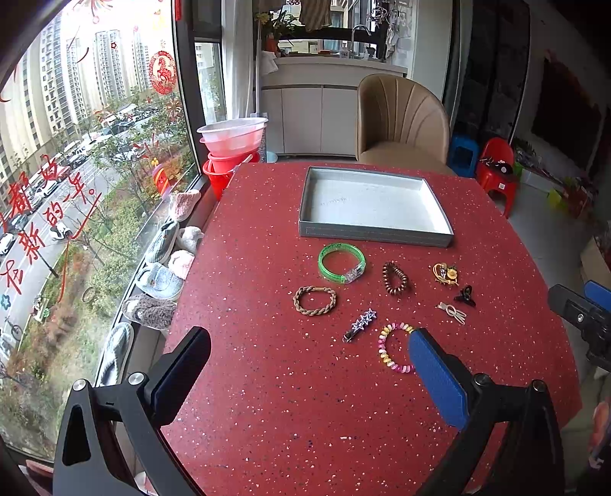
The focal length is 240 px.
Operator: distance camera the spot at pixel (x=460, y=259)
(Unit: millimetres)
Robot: 388 millimetres.
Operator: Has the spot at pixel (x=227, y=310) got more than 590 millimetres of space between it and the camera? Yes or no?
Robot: No
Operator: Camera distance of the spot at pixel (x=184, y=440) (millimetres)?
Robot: 193 millimetres, roughly.
